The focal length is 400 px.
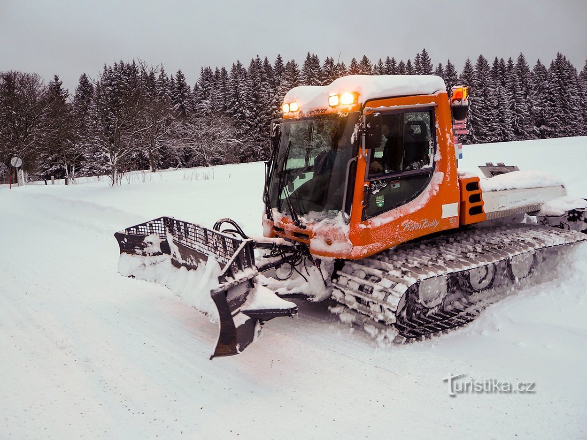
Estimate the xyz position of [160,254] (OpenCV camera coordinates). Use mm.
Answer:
(-1609, 423, 4844)

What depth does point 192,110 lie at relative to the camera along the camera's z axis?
49.2 m

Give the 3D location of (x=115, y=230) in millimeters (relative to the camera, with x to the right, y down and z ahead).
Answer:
(-4242, 252, 9562)

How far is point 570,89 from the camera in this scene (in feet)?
169

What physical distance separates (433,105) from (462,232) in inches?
68.5

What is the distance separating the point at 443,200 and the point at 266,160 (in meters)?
2.47

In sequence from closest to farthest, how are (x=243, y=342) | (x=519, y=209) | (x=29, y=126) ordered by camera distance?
(x=243, y=342), (x=519, y=209), (x=29, y=126)

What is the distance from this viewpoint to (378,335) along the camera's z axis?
407cm

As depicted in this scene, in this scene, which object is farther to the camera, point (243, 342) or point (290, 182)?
point (290, 182)

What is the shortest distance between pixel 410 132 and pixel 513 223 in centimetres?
283

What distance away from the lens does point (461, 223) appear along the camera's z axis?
4793 millimetres

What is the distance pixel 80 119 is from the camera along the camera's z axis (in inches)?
1266

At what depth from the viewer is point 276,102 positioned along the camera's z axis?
150 feet

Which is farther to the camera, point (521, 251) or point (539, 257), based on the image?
point (539, 257)

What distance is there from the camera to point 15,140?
28875 millimetres

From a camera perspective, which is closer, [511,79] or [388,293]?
[388,293]

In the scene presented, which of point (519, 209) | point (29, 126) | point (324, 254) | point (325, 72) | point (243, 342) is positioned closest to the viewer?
point (243, 342)

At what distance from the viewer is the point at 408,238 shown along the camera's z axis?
4.30 m

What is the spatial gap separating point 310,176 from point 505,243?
8.55 feet

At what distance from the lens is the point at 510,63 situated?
2217 inches

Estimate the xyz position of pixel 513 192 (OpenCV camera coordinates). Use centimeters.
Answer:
(301, -38, 548)

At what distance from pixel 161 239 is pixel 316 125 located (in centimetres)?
231

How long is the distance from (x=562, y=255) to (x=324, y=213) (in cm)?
392
